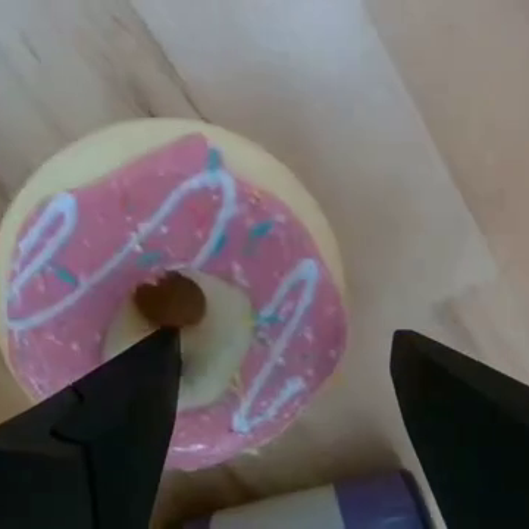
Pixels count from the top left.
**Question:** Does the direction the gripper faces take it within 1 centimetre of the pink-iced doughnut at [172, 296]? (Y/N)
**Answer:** N

